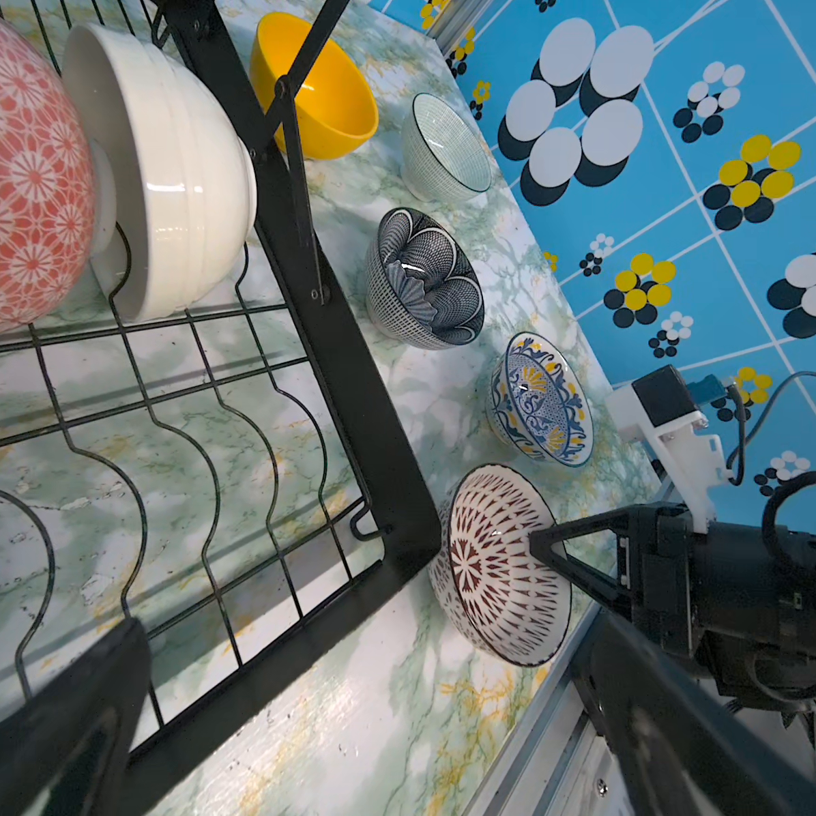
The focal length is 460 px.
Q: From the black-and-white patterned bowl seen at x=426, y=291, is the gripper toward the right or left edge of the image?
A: left
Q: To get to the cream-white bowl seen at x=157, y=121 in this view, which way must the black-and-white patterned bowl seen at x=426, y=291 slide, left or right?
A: left
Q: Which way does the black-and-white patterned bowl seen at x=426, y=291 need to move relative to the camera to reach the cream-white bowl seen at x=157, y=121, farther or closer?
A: closer
